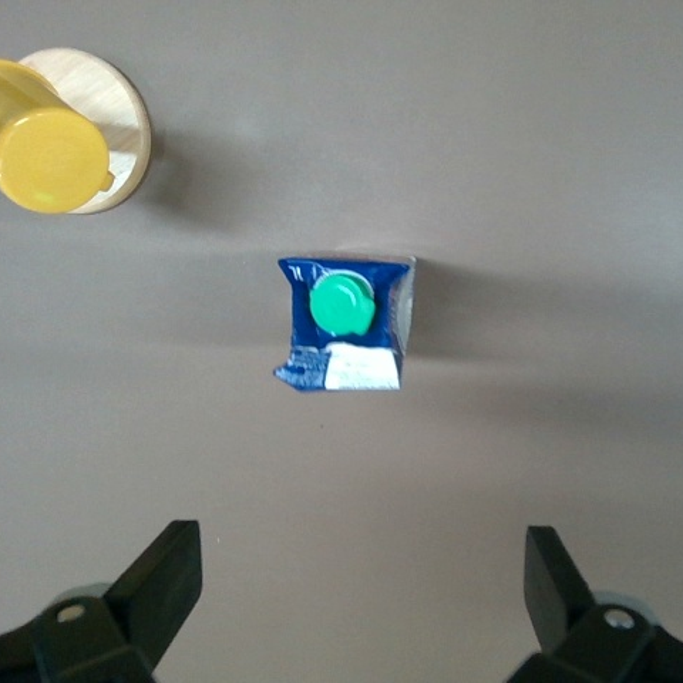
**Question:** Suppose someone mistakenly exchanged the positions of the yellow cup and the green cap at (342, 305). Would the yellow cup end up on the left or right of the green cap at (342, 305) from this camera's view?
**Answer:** Right.

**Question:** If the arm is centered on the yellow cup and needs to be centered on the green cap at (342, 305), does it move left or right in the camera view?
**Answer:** Right.

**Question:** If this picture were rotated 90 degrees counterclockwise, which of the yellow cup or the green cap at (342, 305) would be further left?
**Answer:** The yellow cup.

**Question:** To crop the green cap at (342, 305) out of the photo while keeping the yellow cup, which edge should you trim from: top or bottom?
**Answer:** Bottom.

